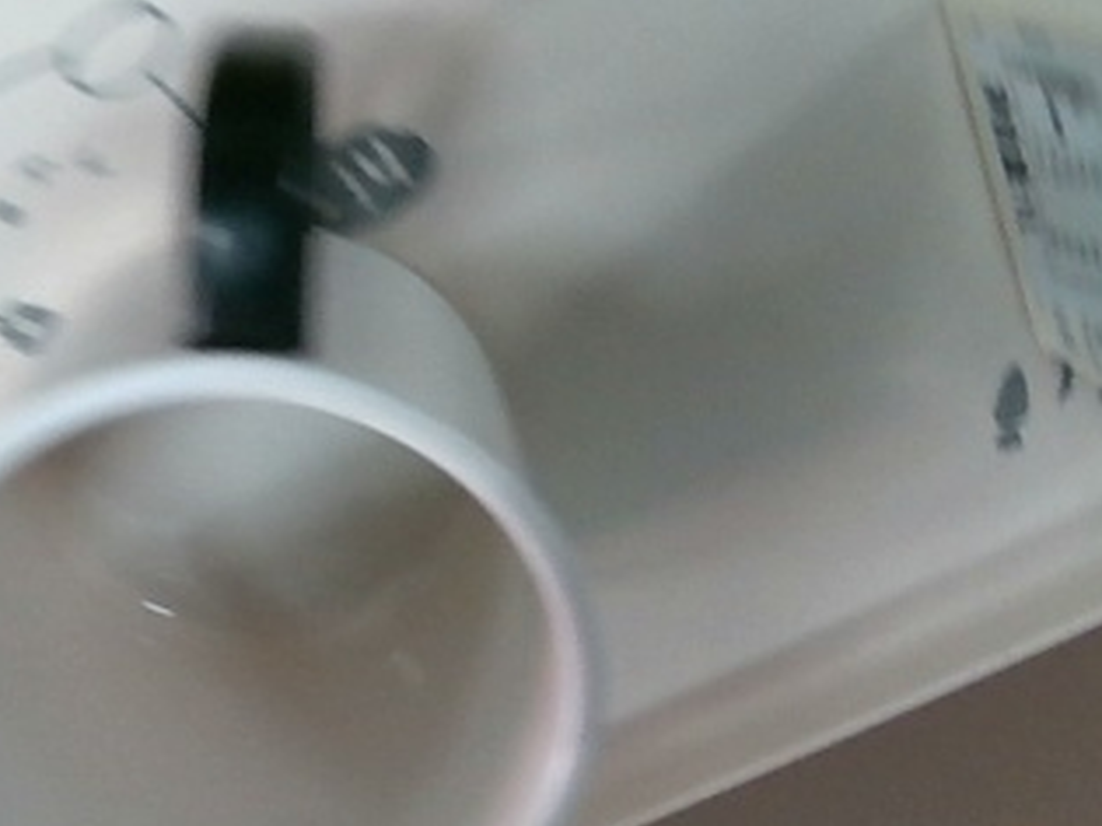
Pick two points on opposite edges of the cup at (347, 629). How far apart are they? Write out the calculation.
Physical span ≈ 8.4 cm
Endpoints: (28, 399), (571, 790)
Apparent span = sqrt((571 - 28)^2 + (790 - 399)^2) = 669 px
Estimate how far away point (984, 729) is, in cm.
28.8
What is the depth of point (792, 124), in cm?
23.2
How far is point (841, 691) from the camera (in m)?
0.274
